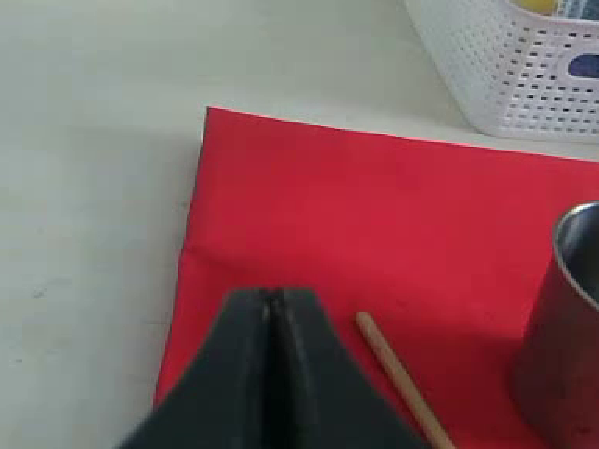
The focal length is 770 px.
**Question:** Nearer to camera: the surface at (170, 187), or the surface at (35, 437)?
**Answer:** the surface at (35, 437)

**Question:** Estimate depth: the surface at (336, 314).
**Answer:** 13.8 inches

**Question:** Find the distance between the surface at (365, 346) and the camera.
**Answer:** 13.5 inches

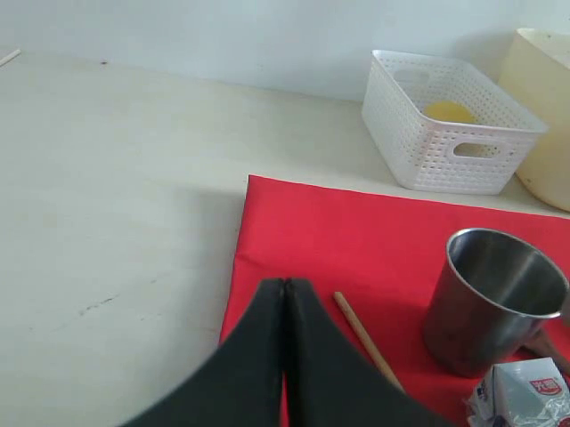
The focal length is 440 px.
**Question:** Nearer to camera: the surface at (446, 233), or the surface at (492, 270)?
**Answer:** the surface at (492, 270)

**Question:** Estimate depth: the surface at (89, 272).
**Answer:** 13.2 inches

**Question:** Find the distance between the surface at (265, 185) and the camera.
**Answer:** 16.1 inches

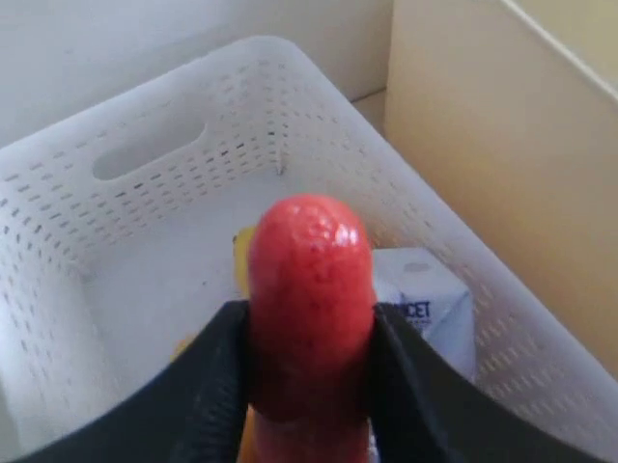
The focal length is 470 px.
**Question:** Nearer to camera: the surface at (592, 136), or the surface at (195, 116)?
**Answer:** the surface at (592, 136)

**Question:** Estimate depth: the surface at (345, 164).
**Answer:** 7.9 inches

**Question:** Find the distance between the surface at (527, 205) and the camera.
**Answer:** 6.8 inches

